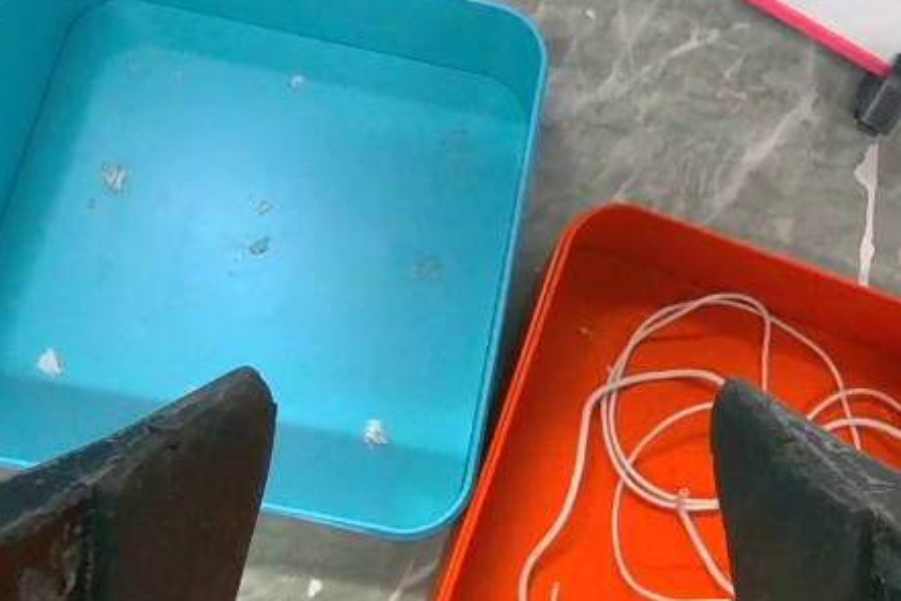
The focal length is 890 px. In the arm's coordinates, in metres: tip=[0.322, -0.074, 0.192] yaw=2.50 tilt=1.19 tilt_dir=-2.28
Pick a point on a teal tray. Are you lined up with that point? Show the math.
Teal tray: pixel (223, 189)
Where the gripper would land if lowered straight down: (429, 477)
Error right in the picture ≈ -0.083 m
Error up in the picture ≈ 0.106 m
Picture right, in the arm's axes = (cos(yaw), sin(yaw)) = (cos(2.50), sin(2.50)) = (-0.801, 0.598)
Picture up, in the arm's axes = (-sin(yaw), cos(yaw)) = (-0.598, -0.801)
Move = error right × picture right + error up × picture up = -0.083 × (-0.801, 0.598) + 0.106 × (-0.598, -0.801) = (0.003, -0.135) m
Goal = tip + move = (0.322, -0.074) + (0.003, -0.135) = (0.325, -0.209) m
Length of the move = √(0.003² + (-0.135)²) = 0.135 m
Lined up (within 0.02 m)? 0.135 ≥ 0.02, so no
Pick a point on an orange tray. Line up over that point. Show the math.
Orange tray: pixel (638, 260)
Where the gripper would land if lowered straight down: (429, 477)
Error right in the picture ≈ 0.078 m
Error up in the picture ≈ 0.084 m
Picture right, in the arm's axes = (cos(yaw), sin(yaw)) = (cos(2.50), sin(2.50)) = (-0.801, 0.598)
Picture up, in the arm's axes = (-sin(yaw), cos(yaw)) = (-0.598, -0.801)
Move = error right × picture right + error up × picture up = 0.078 × (-0.801, 0.598) + 0.084 × (-0.598, -0.801) = (-0.113, -0.021) m
Goal = tip + move = (0.322, -0.074) + (-0.113, -0.021) = (0.209, -0.095) m
Length of the move = √((-0.113)² + (-0.021)²) = 0.115 m
Lined up to begin with (within 0.02 m)? 0.115 ≥ 0.02, so no
